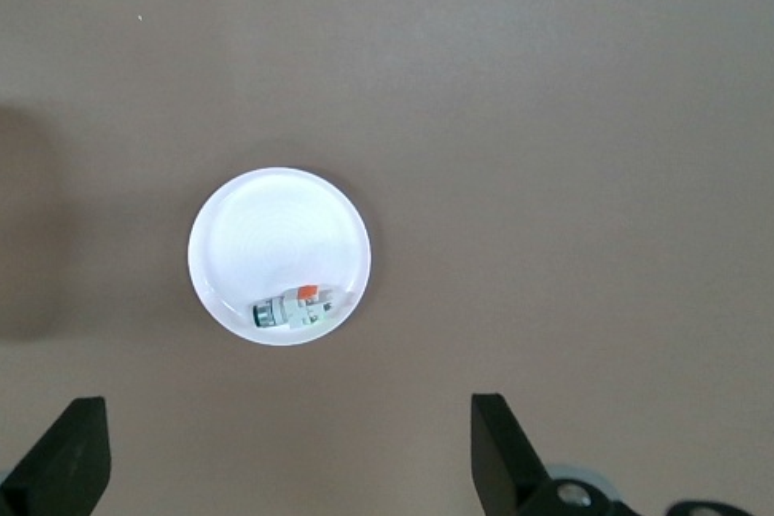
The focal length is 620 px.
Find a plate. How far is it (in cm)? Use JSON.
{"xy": [279, 230], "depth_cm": 63.0}
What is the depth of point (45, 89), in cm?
62.4
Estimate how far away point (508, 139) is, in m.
0.617
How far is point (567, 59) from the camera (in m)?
0.605
